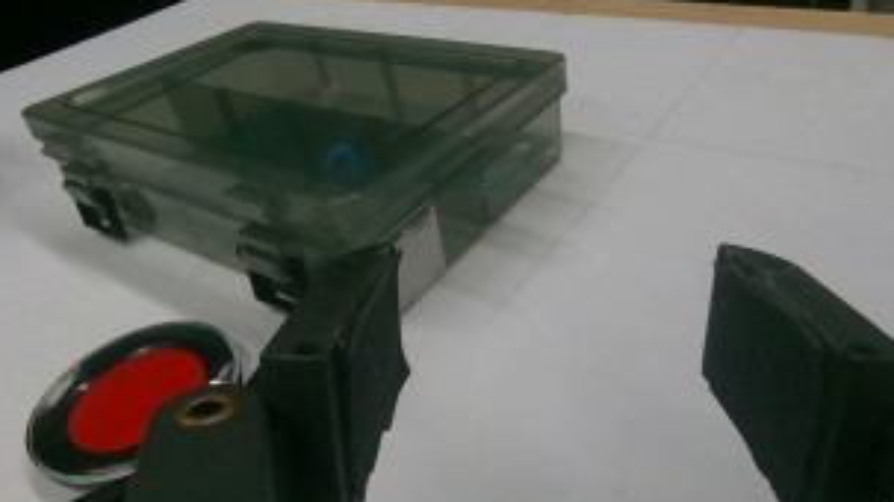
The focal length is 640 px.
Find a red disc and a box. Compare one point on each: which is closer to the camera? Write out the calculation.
Red disc: pixel (119, 403), depth ≈ 19.1 cm
Box: pixel (290, 146), depth ≈ 28.9 cm
Comparison: 19.1 < 28.9
Closer: red disc
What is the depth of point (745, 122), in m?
0.297
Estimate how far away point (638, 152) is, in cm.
28.8
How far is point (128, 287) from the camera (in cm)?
25.1
